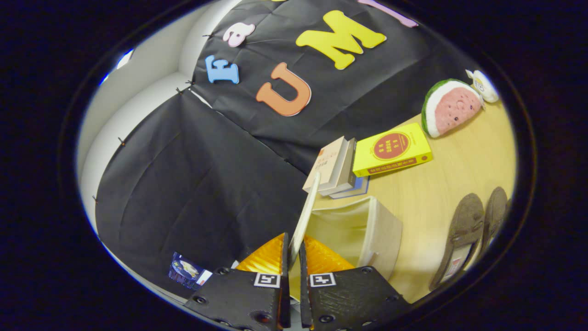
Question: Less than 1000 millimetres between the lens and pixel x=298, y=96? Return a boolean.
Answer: true

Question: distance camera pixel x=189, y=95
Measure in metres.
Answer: 0.941 metres

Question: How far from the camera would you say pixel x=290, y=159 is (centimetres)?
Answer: 113.5 centimetres

